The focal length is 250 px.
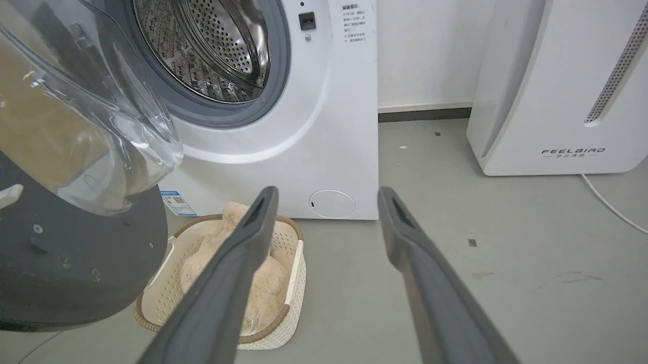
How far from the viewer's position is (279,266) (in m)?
0.507

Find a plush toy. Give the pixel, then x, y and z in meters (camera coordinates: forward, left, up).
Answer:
[269,282], at (0.472, 0.101, -0.199)

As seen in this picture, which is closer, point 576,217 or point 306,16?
point 306,16

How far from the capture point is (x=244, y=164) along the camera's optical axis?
1.819 feet

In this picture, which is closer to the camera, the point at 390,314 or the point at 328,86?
the point at 328,86

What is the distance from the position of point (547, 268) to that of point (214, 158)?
29.72 inches

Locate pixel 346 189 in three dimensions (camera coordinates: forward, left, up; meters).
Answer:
(0.563, -0.055, -0.025)

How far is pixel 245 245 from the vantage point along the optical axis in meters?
0.079

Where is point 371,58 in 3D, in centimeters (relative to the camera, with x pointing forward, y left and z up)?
(36.4, -7.3, 17.5)

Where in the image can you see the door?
(76, 263)

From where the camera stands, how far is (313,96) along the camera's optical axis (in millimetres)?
437

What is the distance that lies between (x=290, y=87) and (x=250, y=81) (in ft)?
1.449

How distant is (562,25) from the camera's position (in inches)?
16.26

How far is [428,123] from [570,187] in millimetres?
470

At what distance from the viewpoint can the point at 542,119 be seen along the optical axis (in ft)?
1.781

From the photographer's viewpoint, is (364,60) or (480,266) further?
(480,266)

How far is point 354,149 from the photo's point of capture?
1.580 feet

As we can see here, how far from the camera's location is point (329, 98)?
0.418 m

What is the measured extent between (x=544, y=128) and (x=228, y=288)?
2.440 ft
